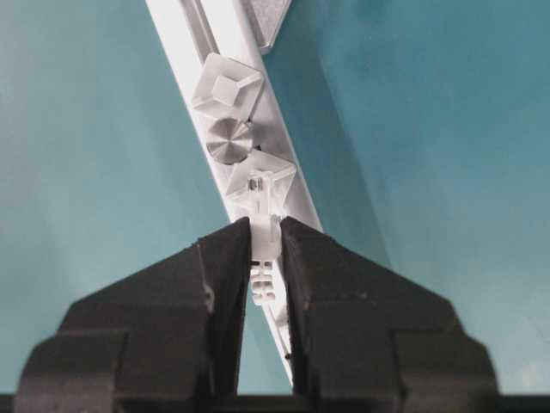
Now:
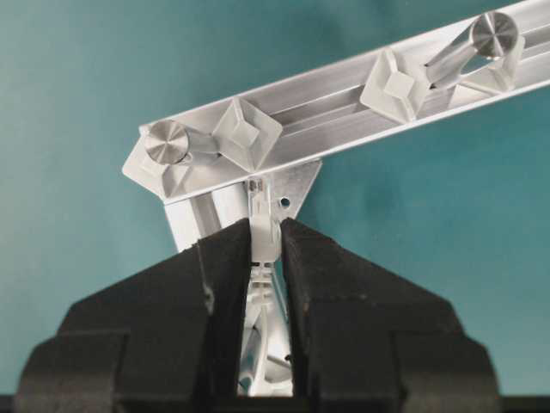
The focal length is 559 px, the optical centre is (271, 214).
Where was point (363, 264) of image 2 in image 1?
on the gripper
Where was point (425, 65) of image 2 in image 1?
out of view
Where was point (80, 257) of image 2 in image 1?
[53, 84]
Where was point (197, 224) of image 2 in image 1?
[179, 15]
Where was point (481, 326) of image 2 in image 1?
[475, 130]
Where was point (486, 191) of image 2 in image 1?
out of view
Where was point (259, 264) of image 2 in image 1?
moved
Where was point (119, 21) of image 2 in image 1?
out of view
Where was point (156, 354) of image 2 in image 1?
on the gripper
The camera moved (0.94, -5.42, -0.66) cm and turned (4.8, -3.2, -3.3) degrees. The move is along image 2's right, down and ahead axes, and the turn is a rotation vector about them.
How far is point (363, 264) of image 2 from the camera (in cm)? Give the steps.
In image 1: it moves with the camera, so can't triangulate
Depth ≈ 10.6 cm
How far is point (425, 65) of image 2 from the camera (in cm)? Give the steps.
In image 1: out of view, so can't triangulate
Depth ≈ 19.3 cm
